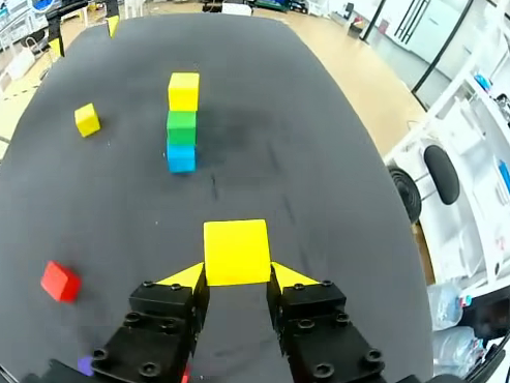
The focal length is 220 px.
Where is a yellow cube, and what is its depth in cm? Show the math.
Pixel: (237, 260)
Endpoints: (205, 254), (268, 251)
Size in pixels = √((268 - 205)² + (254 - 251)²) = 63 px
Real size ≈ 3.2 cm
Distance = focal length · real size / size in pixels = 220 · 3.2 / 63 = 11.2 cm
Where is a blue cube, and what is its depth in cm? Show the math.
Pixel: (180, 156)
Endpoints: (168, 158), (195, 158)
Size in pixels = 195 - 168 = 27 px
Real size ≈ 3.0 cm
Distance = focal length · real size / size in pixels = 220 · 3.0 / 27 = 24.4 cm
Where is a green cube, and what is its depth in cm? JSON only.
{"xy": [182, 123], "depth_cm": 21.0}
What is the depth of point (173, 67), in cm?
34.8
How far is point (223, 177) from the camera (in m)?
0.259
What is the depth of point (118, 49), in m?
0.366
